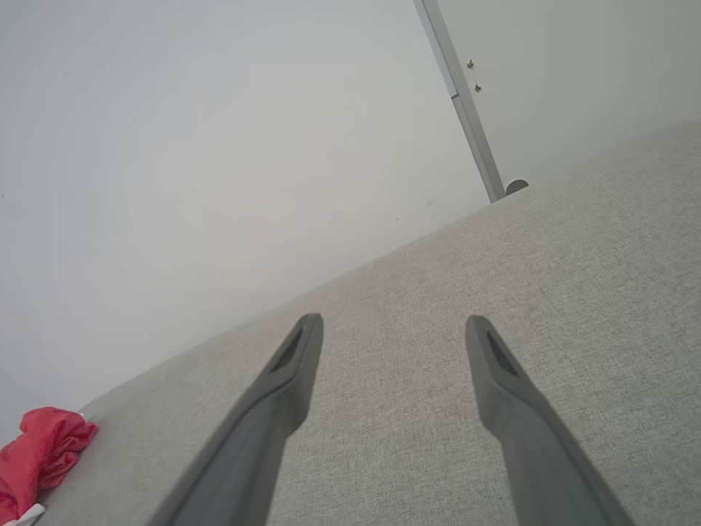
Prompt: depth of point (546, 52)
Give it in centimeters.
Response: Roughly 51.2cm

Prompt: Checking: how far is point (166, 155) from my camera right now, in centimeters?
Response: Roughly 59.5cm

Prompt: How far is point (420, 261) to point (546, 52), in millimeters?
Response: Roughly 422mm

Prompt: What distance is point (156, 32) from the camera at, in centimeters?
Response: Roughly 49.7cm

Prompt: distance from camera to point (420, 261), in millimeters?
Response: Roughly 365mm

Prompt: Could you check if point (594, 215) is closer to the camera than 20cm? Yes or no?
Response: No

